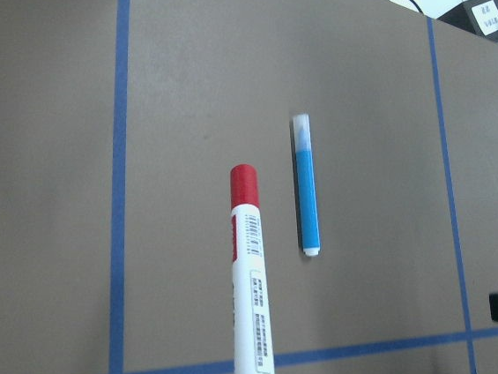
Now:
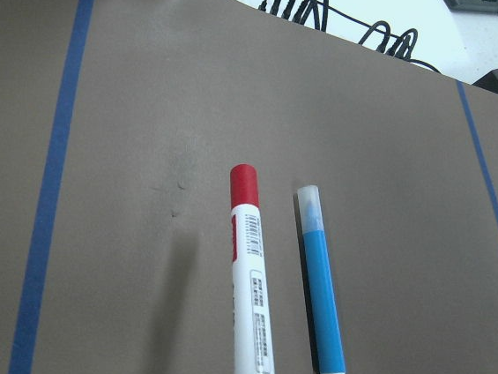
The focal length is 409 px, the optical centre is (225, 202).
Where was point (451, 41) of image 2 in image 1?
out of view
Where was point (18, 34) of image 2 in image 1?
out of view
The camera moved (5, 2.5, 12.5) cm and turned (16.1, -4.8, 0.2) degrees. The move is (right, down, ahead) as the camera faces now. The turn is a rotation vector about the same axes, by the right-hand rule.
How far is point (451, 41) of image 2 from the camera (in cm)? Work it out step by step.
In image 1: out of view, so can't triangulate
Depth by eye ≈ 68.5 cm
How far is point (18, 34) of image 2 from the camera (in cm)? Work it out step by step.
In image 1: out of view, so can't triangulate
Depth by eye ≈ 26.0 cm
